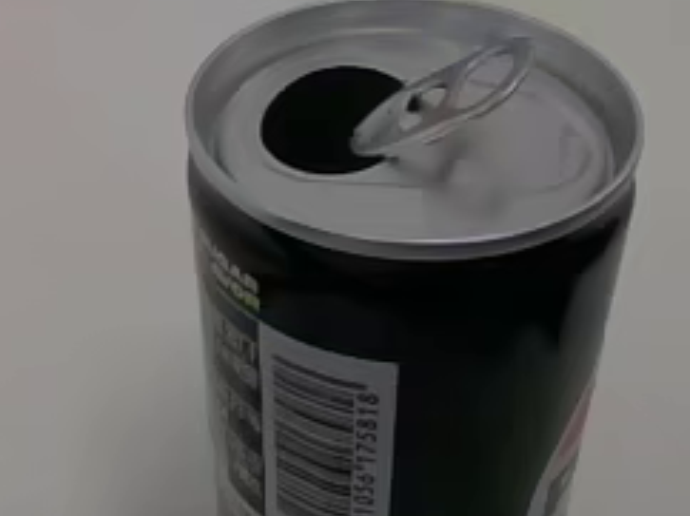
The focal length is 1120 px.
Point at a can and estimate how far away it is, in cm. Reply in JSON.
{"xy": [406, 275], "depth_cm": 11.2}
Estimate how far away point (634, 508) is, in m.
0.21
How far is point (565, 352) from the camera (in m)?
0.13
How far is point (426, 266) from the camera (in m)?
0.11
